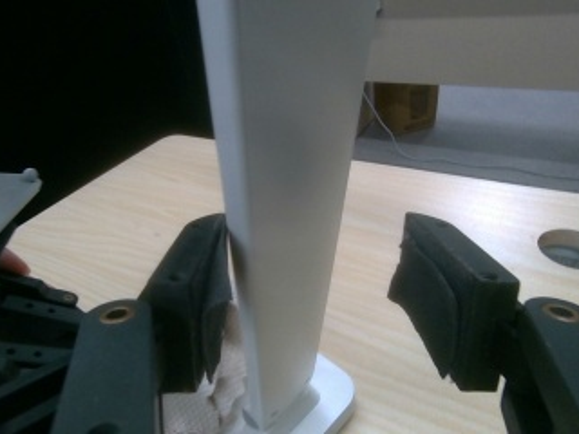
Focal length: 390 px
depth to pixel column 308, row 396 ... 22.7 cm
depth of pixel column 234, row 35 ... 6.0 cm
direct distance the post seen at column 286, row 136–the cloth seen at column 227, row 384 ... 17.7 cm
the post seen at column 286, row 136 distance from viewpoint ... 8.0 cm
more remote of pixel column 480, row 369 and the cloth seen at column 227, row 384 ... The cloth seen at column 227, row 384
